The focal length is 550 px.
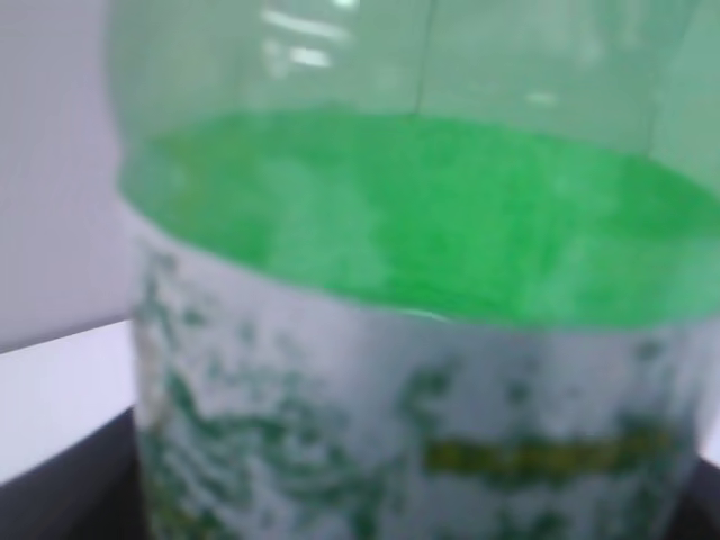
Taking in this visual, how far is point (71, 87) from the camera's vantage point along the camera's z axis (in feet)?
0.846

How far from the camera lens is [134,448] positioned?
3.29 inches

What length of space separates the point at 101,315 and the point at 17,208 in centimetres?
7.0

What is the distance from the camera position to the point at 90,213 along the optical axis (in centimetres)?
27.9

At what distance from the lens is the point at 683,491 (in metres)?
0.073

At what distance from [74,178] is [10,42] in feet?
0.210

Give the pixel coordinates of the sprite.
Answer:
[416,293]

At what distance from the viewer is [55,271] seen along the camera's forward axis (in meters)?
0.271

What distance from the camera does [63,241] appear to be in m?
0.273

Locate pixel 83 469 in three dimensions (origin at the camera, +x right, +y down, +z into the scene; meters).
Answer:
(-0.038, 0.030, 0.076)

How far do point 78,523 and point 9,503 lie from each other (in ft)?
0.036

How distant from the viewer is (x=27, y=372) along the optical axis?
0.253 m

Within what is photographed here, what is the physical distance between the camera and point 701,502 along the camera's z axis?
68 millimetres

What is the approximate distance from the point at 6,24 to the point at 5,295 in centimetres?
11.9

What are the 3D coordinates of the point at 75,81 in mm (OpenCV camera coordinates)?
(-133, -80, 258)
